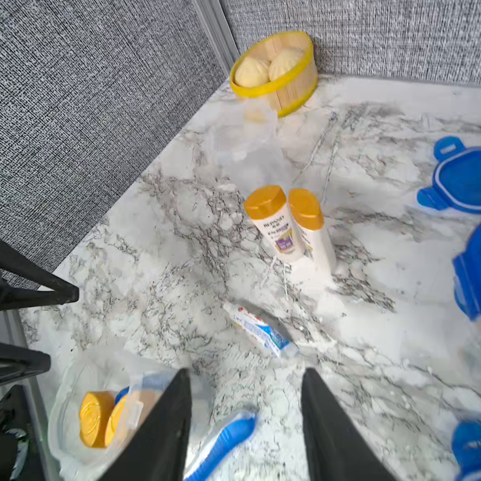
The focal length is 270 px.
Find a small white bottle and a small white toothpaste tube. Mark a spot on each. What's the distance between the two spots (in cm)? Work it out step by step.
Small white bottle: pixel (303, 203), depth ≈ 24.9 cm
Small white toothpaste tube: pixel (257, 328), depth ≈ 31.9 cm
Gap across the image ≈ 13.6 cm
Depth gap = 31.9 - 24.9 = 7.0 cm
Distance = √(gap across the image² + depth gap²) = √(13.6² + 7.0²) = 15.3 cm
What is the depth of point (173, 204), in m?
0.52
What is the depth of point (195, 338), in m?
0.36
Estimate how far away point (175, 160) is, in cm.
59.4
